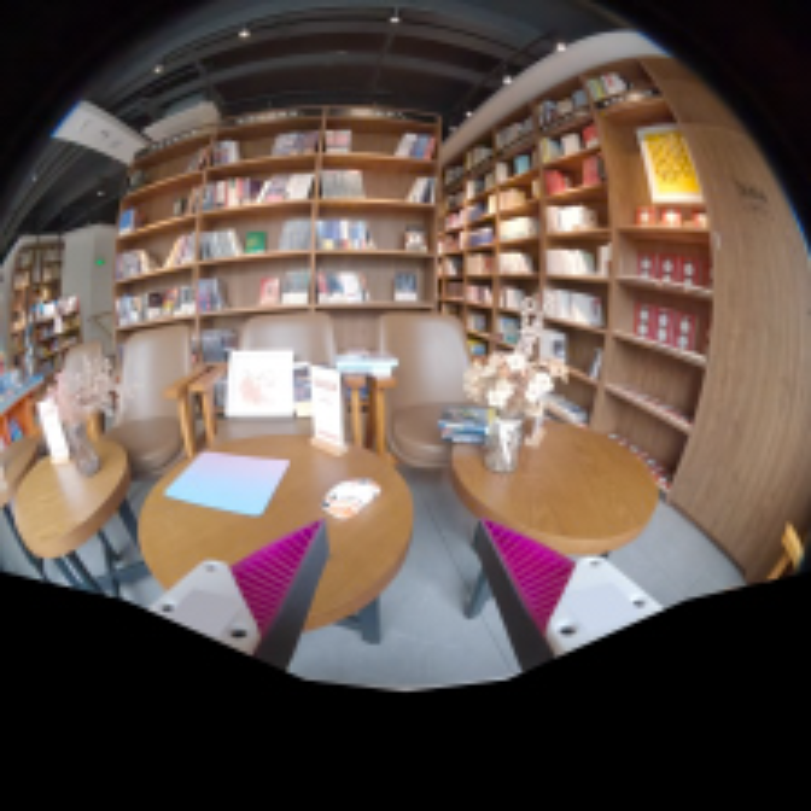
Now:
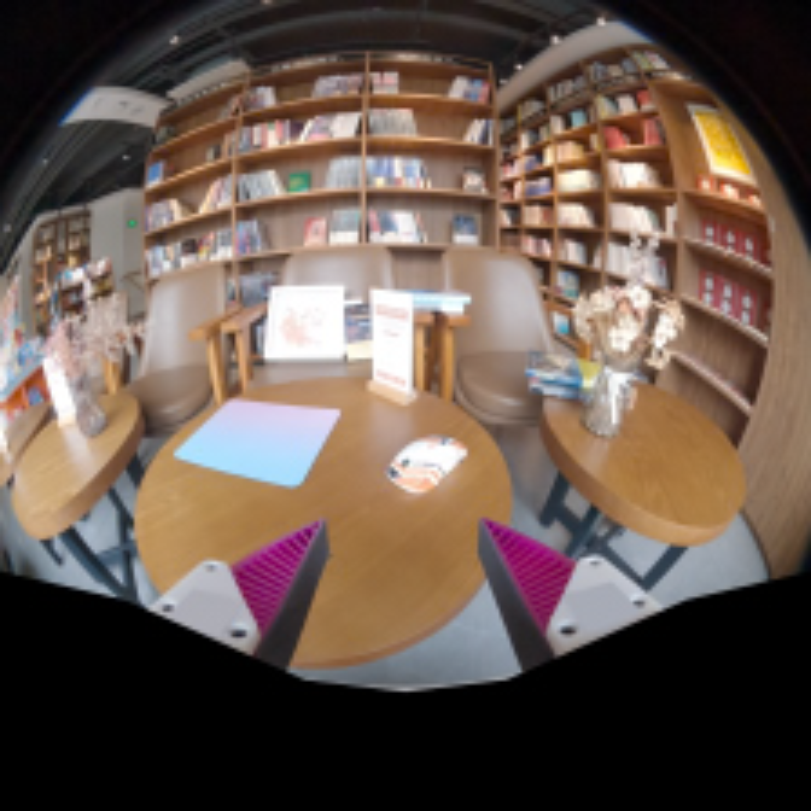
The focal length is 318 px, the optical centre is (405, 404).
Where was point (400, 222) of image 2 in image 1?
[345, 283]
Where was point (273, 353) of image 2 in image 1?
[233, 410]
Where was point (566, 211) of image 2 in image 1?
[506, 259]
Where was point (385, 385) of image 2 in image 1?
[323, 440]
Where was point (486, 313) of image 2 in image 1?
[418, 370]
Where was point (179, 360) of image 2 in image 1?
[151, 412]
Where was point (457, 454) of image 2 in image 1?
[373, 491]
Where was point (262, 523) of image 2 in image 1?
[236, 539]
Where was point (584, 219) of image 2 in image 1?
[523, 266]
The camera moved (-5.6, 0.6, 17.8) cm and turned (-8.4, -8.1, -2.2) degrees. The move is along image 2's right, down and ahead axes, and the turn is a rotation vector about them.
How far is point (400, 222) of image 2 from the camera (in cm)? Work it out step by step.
Match in image 1: (345, 283)
Lens distortion: too large to triangulate
Estimated depth ≈ 175.4 cm
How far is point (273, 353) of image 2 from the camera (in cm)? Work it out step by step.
Match in image 1: (233, 410)
Lens distortion: too large to triangulate
Estimated depth ≈ 104.3 cm
